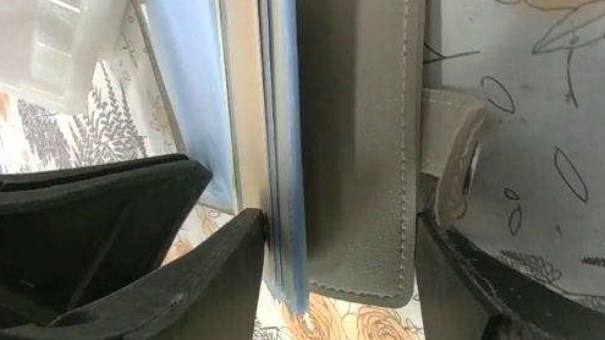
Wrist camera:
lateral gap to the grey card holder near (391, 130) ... Right by 1.4 centimeters.
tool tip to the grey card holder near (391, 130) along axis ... 1.3 centimeters.
